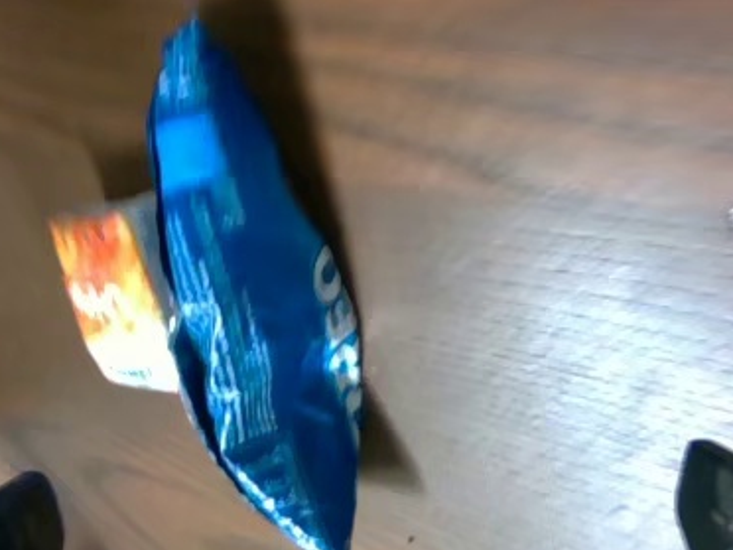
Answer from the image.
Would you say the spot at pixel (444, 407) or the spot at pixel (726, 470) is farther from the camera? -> The spot at pixel (444, 407).
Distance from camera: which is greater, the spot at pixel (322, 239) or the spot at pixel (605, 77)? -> Looks like the spot at pixel (322, 239).
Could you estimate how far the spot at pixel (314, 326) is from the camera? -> It's roughly 202 mm from the lens.
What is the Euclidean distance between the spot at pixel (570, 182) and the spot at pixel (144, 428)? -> Estimated: 263 mm.
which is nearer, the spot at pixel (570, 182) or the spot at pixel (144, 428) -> That's the spot at pixel (570, 182).
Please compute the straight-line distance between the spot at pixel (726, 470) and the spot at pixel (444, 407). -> 132 mm
